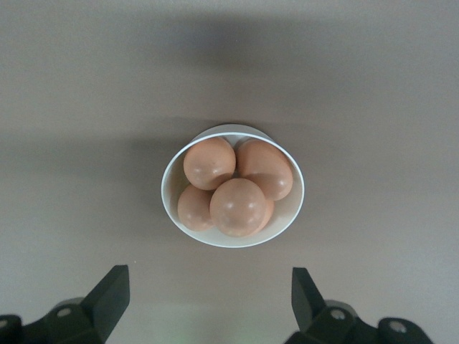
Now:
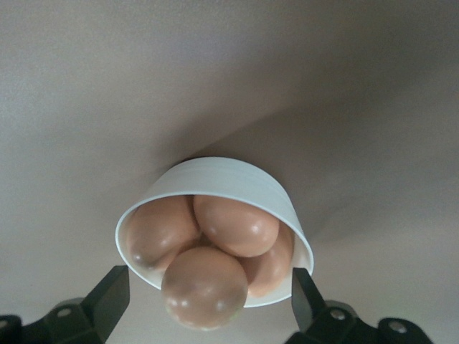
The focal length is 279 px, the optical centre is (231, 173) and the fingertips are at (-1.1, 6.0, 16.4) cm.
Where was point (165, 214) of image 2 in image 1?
[218, 145]
